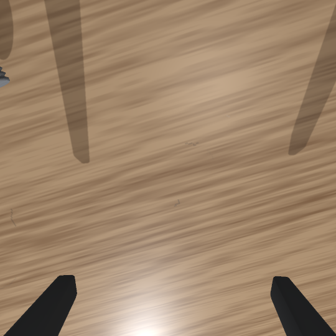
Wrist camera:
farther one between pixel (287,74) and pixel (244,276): pixel (244,276)
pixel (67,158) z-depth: 11.6 cm
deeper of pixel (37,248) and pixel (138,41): pixel (37,248)
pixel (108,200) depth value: 12.2 cm
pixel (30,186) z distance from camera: 12.1 cm
